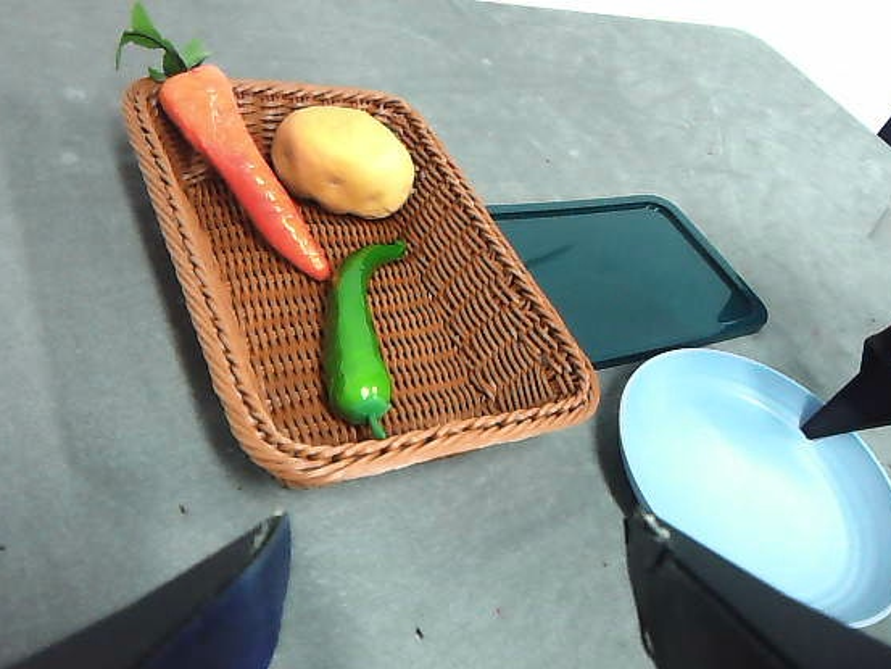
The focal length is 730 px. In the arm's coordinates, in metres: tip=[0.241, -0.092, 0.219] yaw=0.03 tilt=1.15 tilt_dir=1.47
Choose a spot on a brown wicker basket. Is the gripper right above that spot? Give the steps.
Brown wicker basket: pixel (281, 460)
Where the gripper would land: below the picture
Error right in the picture ≈ -0.036 m
Error up in the picture ≈ 0.112 m
Picture right, in the arm's axes = (cos(yaw), sin(yaw)) = (cos(0.03), sin(0.03)) = (1.000, 0.030)
Picture up, in the arm's axes = (-sin(yaw), cos(yaw)) = (-0.030, 1.000)
Move = error right * picture right + error up * picture up = -0.036 * (1.000, 0.030) + 0.112 * (-0.030, 1.000) = (-0.039, 0.111) m
New position = tip + move = (0.241, -0.092) + (-0.039, 0.111) = (0.202, 0.019) m
Distance to move = sqrt((-0.039)^2 + 0.111^2) = 0.118 m
Lined up (within 0.02 m)? 0.118 >= 0.02, so no
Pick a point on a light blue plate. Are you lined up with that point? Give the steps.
Light blue plate: pixel (764, 486)
Where the gripper would land: below the picture
Error right in the picture ≈ 0.262 m
Error up in the picture ≈ 0.209 m
Picture right, in the arm's axes = (cos(yaw), sin(yaw)) = (cos(0.03), sin(0.03)) = (1.000, 0.030)
Picture up, in the arm's axes = (-sin(yaw), cos(yaw)) = (-0.030, 1.000)
Move = error right * picture right + error up * picture up = 0.262 * (1.000, 0.030) + 0.209 * (-0.030, 1.000) = (0.256, 0.217) m
New position = tip + move = (0.241, -0.092) + (0.256, 0.217) = (0.497, 0.125) m
Distance to move = sqrt(0.256^2 + 0.217^2) = 0.336 m
Lined up (within 0.02 m)? 0.336 >= 0.02, so no
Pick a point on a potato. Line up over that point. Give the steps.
Potato: pixel (345, 158)
Where the gripper would land: below the picture
Error right in the picture ≈ -0.036 m
Error up in the picture ≈ 0.334 m
Picture right, in the arm's axes = (cos(yaw), sin(yaw)) = (cos(0.03), sin(0.03)) = (1.000, 0.030)
Picture up, in the arm's axes = (-sin(yaw), cos(yaw)) = (-0.030, 1.000)
Move = error right * picture right + error up * picture up = -0.036 * (1.000, 0.030) + 0.334 * (-0.030, 1.000) = (-0.046, 0.333) m
New position = tip + move = (0.241, -0.092) + (-0.046, 0.333) = (0.195, 0.241) m
Distance to move = sqrt((-0.046)^2 + 0.333^2) = 0.336 m
Lined up before the move (within 0.02 m)? 0.336 >= 0.02, so no
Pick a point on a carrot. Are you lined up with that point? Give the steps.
Carrot: pixel (242, 153)
Where the gripper would land: below the picture
Error right in the picture ≈ -0.093 m
Error up in the picture ≈ 0.312 m
Picture right, in the arm's axes = (cos(yaw), sin(yaw)) = (cos(0.03), sin(0.03)) = (1.000, 0.030)
Picture up, in the arm's axes = (-sin(yaw), cos(yaw)) = (-0.030, 1.000)
Move = error right * picture right + error up * picture up = -0.093 * (1.000, 0.030) + 0.312 * (-0.030, 1.000) = (-0.102, 0.309) m
New position = tip + move = (0.241, -0.092) + (-0.102, 0.309) = (0.139, 0.217) m
Distance to move = sqrt((-0.102)^2 + 0.309^2) = 0.325 m
Lined up (within 0.02 m)? 0.325 >= 0.02, so no
